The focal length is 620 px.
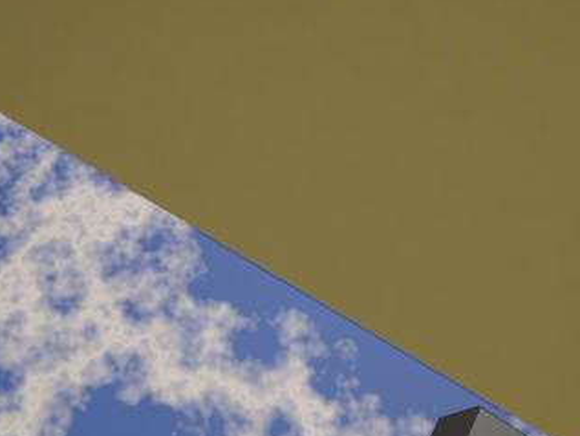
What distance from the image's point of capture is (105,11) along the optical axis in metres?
1.16

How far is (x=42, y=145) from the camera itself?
0.31m

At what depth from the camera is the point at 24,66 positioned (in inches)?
42.73

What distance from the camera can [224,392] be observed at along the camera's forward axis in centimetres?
27.4

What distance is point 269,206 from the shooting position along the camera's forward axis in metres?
1.05

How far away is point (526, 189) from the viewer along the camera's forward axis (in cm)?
114.9

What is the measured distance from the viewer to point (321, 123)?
44.77 inches

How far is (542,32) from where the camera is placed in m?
1.31
